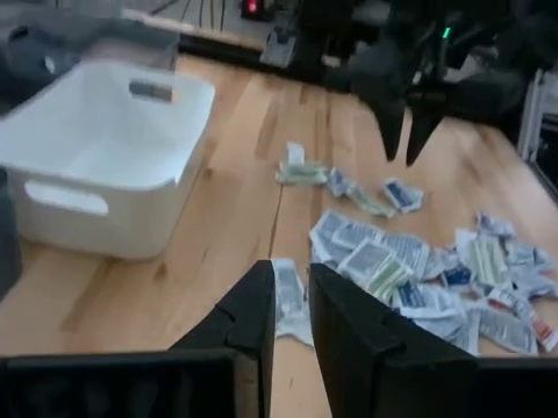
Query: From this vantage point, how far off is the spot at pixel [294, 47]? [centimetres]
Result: Its depth is about 65.7 cm.
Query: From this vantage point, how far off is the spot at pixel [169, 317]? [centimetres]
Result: Its depth is about 30.0 cm.
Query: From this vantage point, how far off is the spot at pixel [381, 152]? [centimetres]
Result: Its depth is about 59.5 cm.
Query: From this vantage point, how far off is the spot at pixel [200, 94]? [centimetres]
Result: Its depth is about 40.8 cm.
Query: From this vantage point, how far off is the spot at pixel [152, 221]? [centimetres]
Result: Its depth is about 28.3 cm.
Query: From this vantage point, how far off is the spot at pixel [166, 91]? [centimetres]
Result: Its depth is about 41.7 cm.
